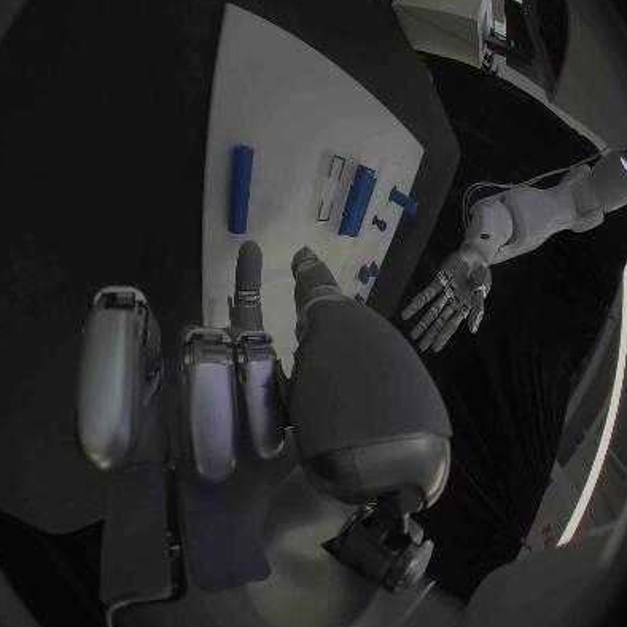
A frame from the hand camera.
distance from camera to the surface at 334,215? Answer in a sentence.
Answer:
Looking through the camera, the surface at 334,215 is about 22.7cm away.
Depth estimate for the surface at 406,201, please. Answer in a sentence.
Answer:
The distance between the lens and the surface at 406,201 is 29.3cm.
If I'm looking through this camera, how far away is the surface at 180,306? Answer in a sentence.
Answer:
Along the camera's viewing axis, the surface at 180,306 is 15.9cm out.
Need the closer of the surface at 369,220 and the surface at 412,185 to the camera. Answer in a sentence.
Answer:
Of the surface at 369,220 and the surface at 412,185, the camera is closer to the surface at 369,220.
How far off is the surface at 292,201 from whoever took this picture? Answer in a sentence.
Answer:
By my estimate, the surface at 292,201 is 18.7cm from the camera.
